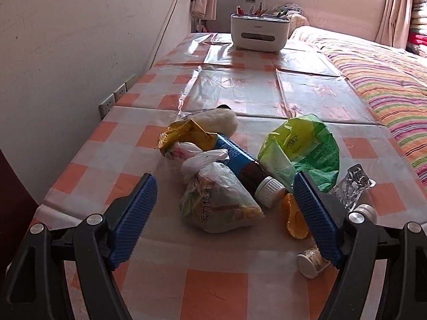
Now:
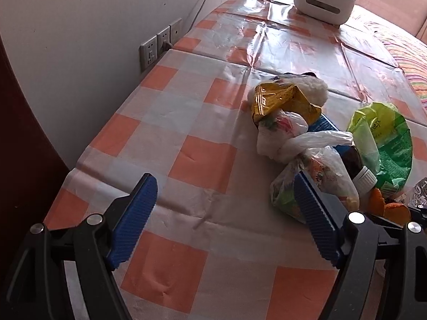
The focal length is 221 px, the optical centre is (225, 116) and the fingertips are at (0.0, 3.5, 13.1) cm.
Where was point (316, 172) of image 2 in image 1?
[204, 186]
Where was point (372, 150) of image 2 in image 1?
[285, 165]
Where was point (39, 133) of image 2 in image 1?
[14, 178]
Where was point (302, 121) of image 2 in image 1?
[194, 148]
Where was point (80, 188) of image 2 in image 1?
[46, 218]
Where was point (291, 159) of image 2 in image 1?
[190, 179]
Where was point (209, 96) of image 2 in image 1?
[140, 140]
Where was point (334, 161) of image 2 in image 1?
[220, 175]
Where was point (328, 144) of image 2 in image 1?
[213, 162]
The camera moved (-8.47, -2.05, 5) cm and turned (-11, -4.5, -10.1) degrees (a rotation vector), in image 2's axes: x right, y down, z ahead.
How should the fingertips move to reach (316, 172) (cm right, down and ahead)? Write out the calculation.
Match in image 1: (204, 186)
Lens distortion: too large to triangulate
Depth ≈ 16.2 cm
Right of the camera ≈ 7.3 cm
Down from the camera ≈ 4.5 cm
Offset = (right, down, depth) − fingertips = (7.3, 4.5, 16.2) − (0.0, 3.5, 13.1) = (7.3, 1.0, 3.1) cm
Between the fingers? no
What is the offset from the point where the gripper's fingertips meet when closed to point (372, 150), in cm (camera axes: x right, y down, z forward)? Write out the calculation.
Match in image 1: (285, 165)
Lens distortion: too large to triangulate
Depth ≈ 20.7 cm
Right of the camera ≈ 16.5 cm
Down from the camera ≈ 3.8 cm
Offset = (right, down, depth) − fingertips = (16.5, 3.8, 20.7) − (0.0, 3.5, 13.1) = (16.5, 0.3, 7.6) cm
Between the fingers? no
